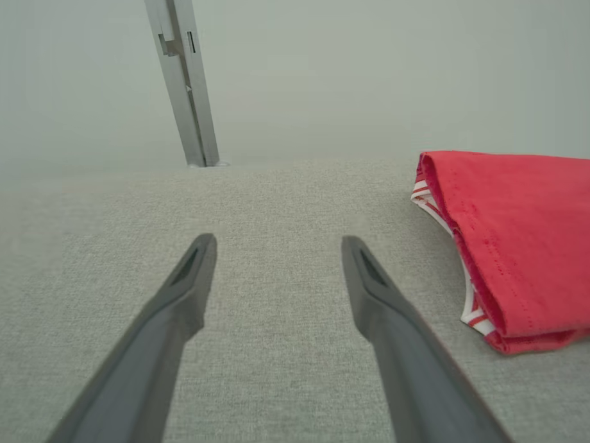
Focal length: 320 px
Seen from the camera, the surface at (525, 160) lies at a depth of 276 millimeters.
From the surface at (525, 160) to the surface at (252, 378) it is 274 millimeters.
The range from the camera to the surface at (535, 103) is 699 millimeters.
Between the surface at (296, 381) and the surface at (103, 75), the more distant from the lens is the surface at (103, 75).
